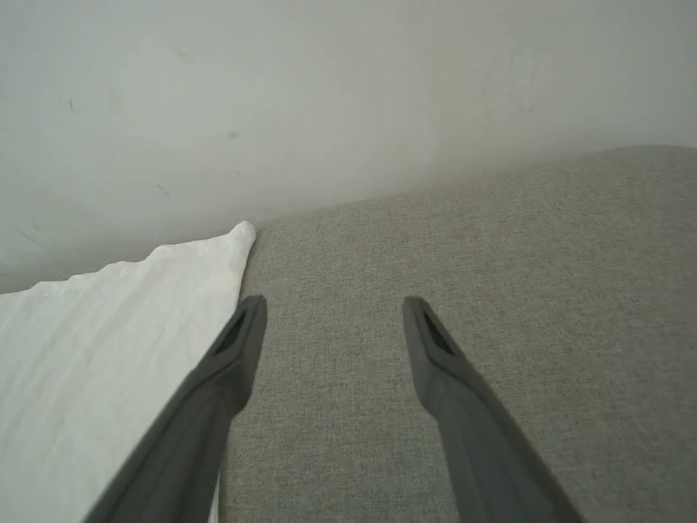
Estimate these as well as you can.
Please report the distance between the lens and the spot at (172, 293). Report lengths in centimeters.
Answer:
Maybe 29.6cm.
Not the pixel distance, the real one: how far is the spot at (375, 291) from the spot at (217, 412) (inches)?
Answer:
Around 7.1in.
